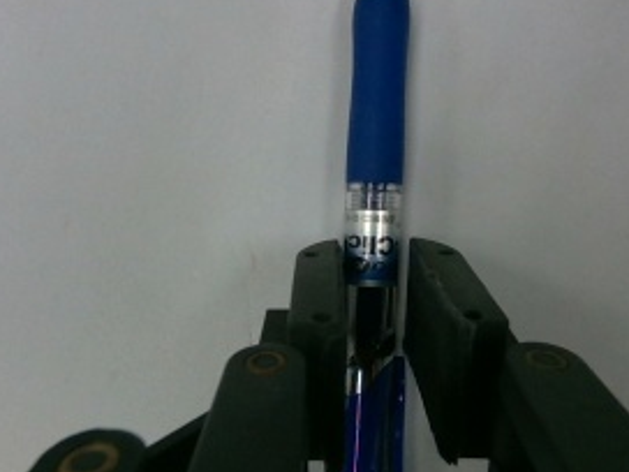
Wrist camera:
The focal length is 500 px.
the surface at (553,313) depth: 11.0 cm.
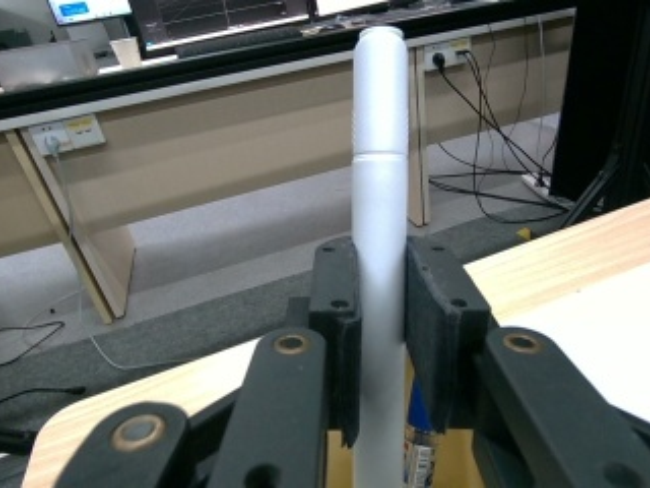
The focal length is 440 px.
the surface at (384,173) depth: 10.1 cm.
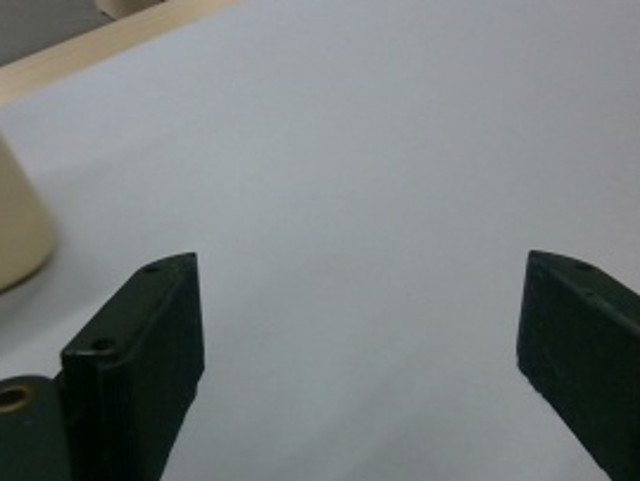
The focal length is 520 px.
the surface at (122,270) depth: 22.3 cm.
